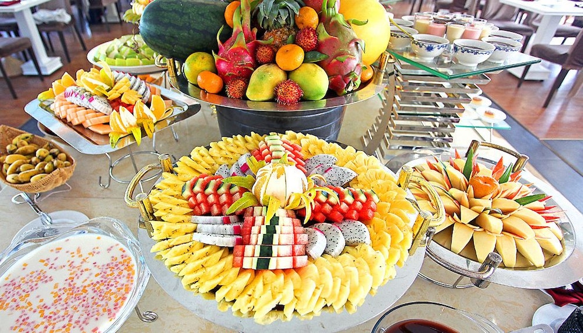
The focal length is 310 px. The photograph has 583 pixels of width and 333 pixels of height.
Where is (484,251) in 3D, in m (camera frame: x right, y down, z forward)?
(0.48, 0.21, 0.77)

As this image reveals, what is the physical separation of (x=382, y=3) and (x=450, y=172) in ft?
3.01

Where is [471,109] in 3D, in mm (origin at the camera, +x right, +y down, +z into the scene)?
(828, -260, 1433)

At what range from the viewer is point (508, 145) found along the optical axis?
5.39 feet

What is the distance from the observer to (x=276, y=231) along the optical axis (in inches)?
24.2

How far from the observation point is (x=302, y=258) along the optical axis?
0.61 m

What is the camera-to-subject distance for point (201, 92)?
989 millimetres

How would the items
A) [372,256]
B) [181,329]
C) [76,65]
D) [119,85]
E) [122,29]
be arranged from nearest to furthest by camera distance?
[372,256]
[181,329]
[119,85]
[76,65]
[122,29]

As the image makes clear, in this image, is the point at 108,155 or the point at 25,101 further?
the point at 25,101

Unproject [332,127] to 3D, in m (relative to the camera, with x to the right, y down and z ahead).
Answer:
(0.16, -0.15, 1.20)

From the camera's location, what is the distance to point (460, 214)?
845 millimetres

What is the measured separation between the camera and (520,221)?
2.67 ft

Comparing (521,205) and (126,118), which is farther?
(126,118)

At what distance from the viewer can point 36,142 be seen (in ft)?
3.94

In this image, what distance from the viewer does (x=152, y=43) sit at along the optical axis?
44.1 inches

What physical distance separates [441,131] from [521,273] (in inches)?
25.8

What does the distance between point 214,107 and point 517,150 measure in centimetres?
182

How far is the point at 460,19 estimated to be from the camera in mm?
1295

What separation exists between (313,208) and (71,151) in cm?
126

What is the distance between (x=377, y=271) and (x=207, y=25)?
0.94m

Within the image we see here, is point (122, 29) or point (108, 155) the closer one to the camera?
point (108, 155)

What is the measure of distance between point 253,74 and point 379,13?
0.52 m

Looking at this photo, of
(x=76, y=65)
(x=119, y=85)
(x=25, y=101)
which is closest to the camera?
(x=119, y=85)
